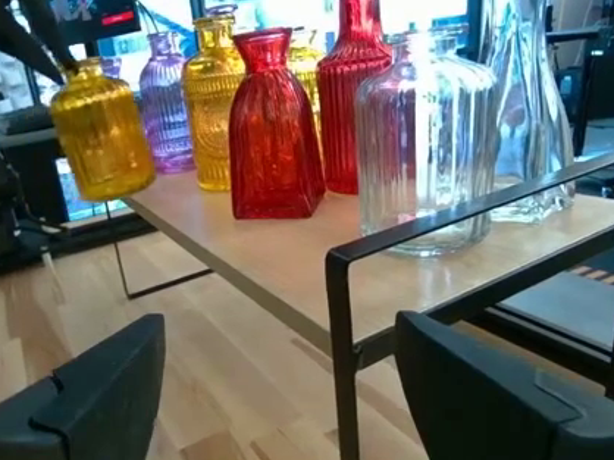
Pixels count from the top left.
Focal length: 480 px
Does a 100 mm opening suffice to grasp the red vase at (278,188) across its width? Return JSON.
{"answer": true}
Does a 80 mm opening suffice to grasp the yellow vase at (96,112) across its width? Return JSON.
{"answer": true}
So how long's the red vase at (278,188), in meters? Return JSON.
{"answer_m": 0.110}
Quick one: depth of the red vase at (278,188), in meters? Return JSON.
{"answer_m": 0.294}
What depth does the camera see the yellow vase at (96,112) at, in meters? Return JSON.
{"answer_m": 0.326}
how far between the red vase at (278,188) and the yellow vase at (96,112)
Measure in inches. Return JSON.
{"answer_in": 5.4}
